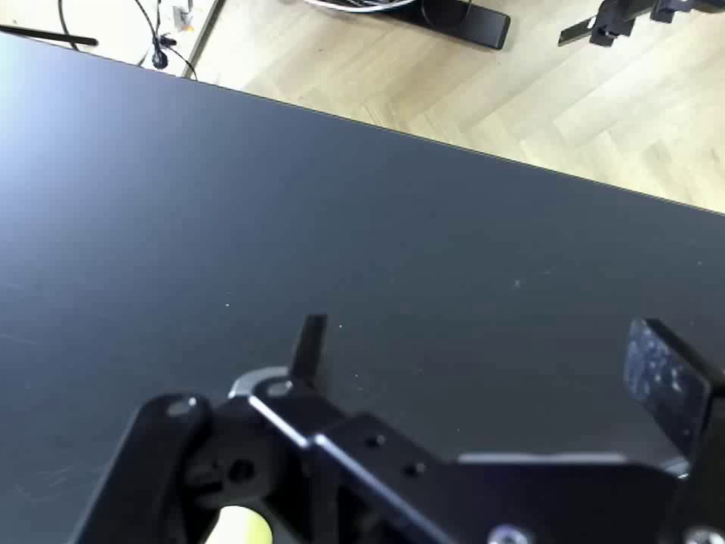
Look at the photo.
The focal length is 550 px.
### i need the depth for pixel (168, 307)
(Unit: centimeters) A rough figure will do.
That's 59 cm.

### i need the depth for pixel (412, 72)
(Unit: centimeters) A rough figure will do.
That's 137 cm.

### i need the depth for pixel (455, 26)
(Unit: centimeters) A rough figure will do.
That's 131 cm.

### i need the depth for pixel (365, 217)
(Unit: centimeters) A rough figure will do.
That's 56 cm.

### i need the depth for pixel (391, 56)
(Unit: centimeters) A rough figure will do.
That's 136 cm.

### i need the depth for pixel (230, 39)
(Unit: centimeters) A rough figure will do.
That's 137 cm.

